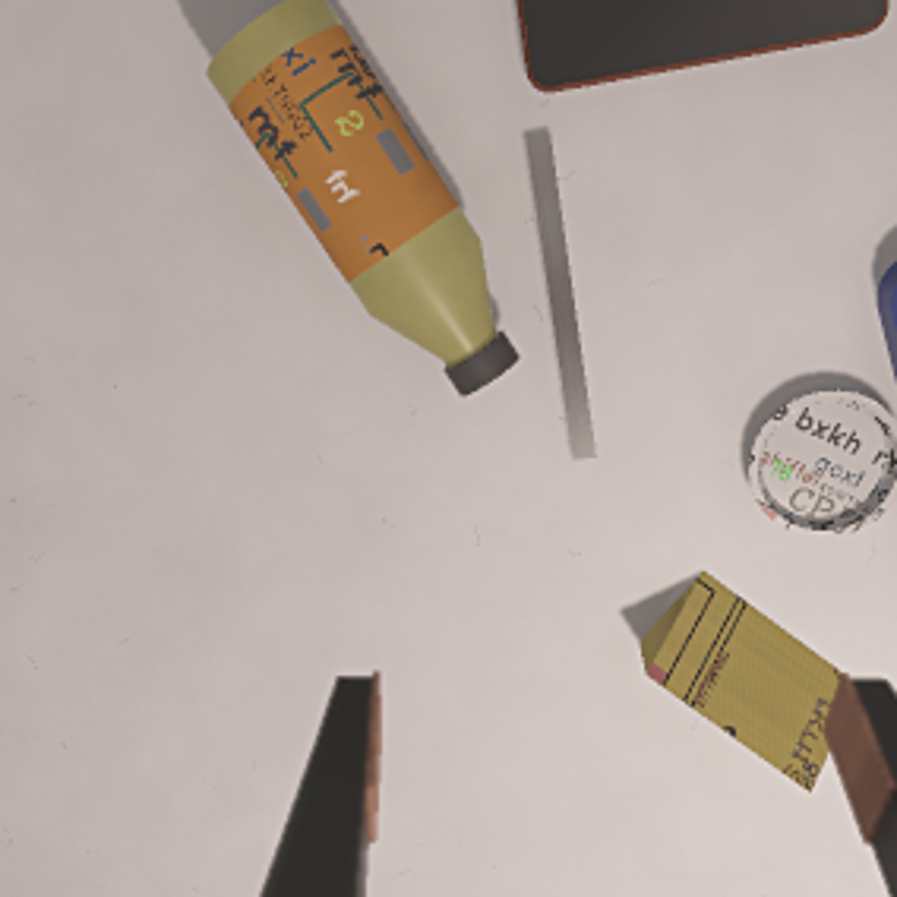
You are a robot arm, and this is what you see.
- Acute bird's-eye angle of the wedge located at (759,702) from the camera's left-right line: 36°
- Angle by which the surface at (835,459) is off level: 0°
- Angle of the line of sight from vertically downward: 16°
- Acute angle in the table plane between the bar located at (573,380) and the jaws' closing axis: 80°
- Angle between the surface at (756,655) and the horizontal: 35°
